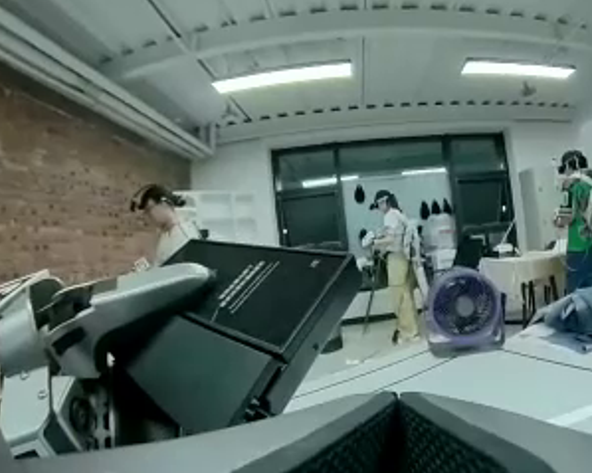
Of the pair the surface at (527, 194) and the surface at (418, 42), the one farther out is the surface at (527, 194).
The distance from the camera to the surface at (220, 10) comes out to 6.9 ft.
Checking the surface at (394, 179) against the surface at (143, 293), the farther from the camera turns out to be the surface at (394, 179).
